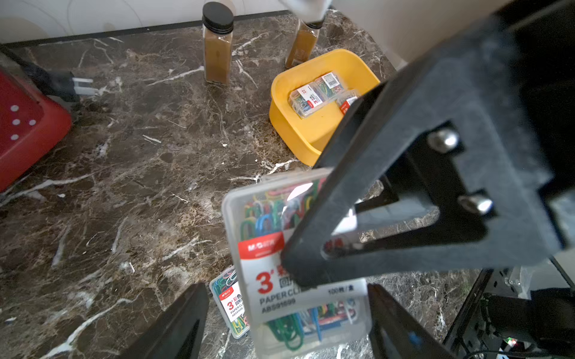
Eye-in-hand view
Input: Distance of the held case at column 279, row 249 from the lens?
Output: 7.6 cm
Input: Distance between the spot at column 219, row 341 and the held case at column 279, row 249 please
Output: 24.8 cm
Input: Say which is more distant from the camera: the spot at column 175, row 14 or the spot at column 55, row 269.
Output: the spot at column 175, row 14
Input: Does the spot at column 196, row 176 sit beyond the 20 cm mark from the camera? Answer yes or no.
Output: yes
Input: farther from camera: the spot at column 219, row 341 than the spot at column 179, row 71? Answer yes or no.
Output: no
Input: the spot at column 384, row 309 or the spot at column 242, row 161 nearer to camera
Output: the spot at column 384, row 309
Input: What's the distance between the spot at column 175, row 14 and the spot at column 179, row 71?
Output: 14.2 cm
